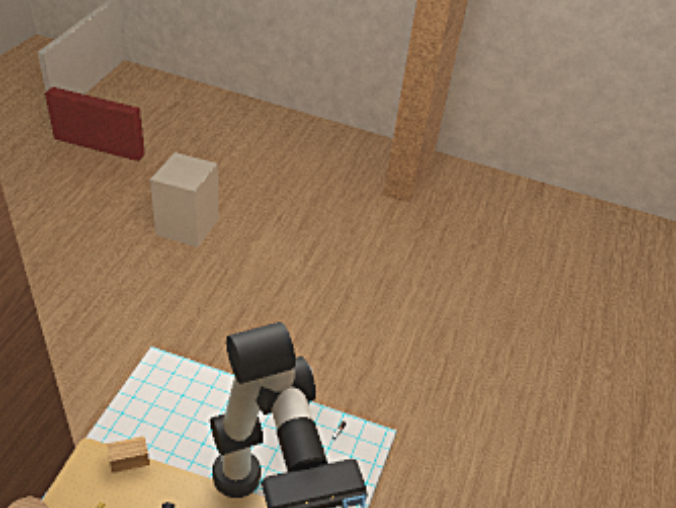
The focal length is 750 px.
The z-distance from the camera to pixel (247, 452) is 1.27 m.
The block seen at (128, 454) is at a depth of 1.32 m.
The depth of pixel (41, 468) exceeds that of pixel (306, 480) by 0.91 m.
